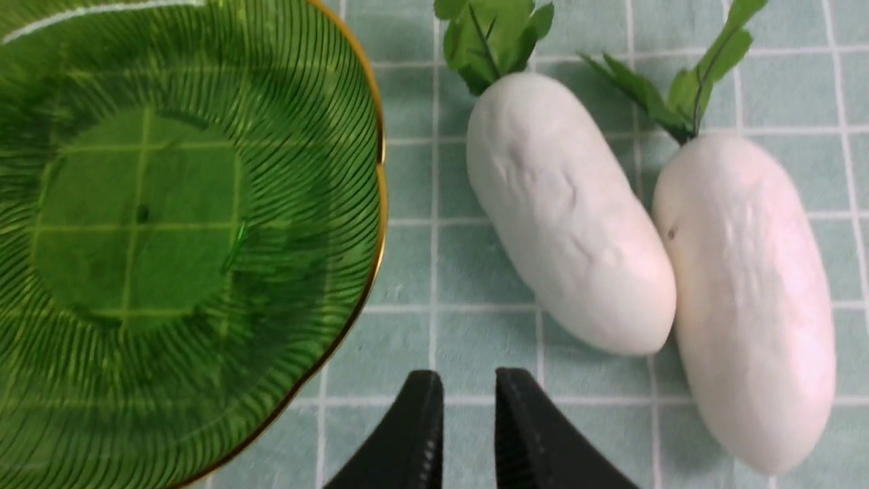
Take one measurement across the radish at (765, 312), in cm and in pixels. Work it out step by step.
Real span ≈ 15.8 cm
Edges: (687, 70), (811, 451)
Span in the image = √((811 - 687)² + (451 - 70)²) = 401 px
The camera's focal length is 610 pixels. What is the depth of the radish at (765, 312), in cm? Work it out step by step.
Depth = focal length × real span / span in the image = 610 × 15.8 / 401 = 24.0 cm
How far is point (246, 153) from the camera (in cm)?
30.2
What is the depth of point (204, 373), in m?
0.276
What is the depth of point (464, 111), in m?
0.304
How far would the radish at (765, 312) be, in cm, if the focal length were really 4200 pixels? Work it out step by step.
Depth = focal length × real span / span in the image = 4200 × 15.8 / 401 = 165.5 cm
